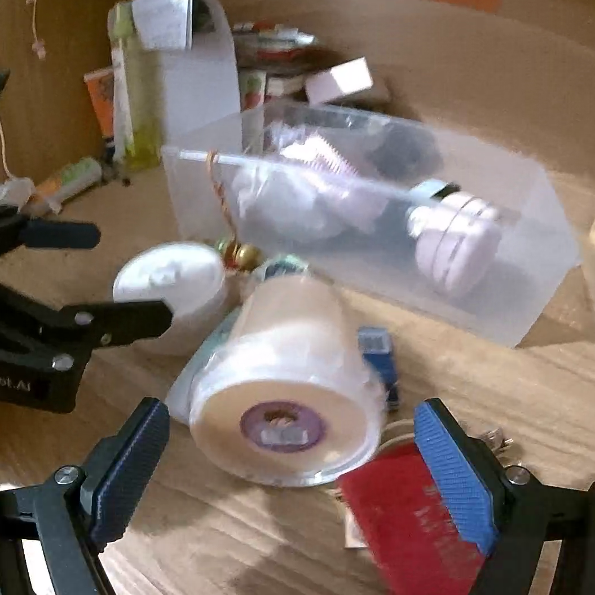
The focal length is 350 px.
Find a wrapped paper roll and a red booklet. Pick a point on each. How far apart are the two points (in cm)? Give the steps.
Wrapped paper roll: pixel (290, 377), depth ≈ 9.5 cm
Red booklet: pixel (408, 530), depth ≈ 9.5 cm
Difference in the image plane ≈ 6.8 cm
Depth difference = 9.5 - 9.5 = 0.0 cm
Straight-line distance = √(difference in the image plane² + depth difference²) = √(6.8² + 0.0²) = 6.8 cm
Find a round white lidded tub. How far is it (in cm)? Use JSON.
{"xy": [171, 280], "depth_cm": 17.7}
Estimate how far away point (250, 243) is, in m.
0.235
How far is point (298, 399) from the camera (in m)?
0.100
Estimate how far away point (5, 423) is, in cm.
14.2
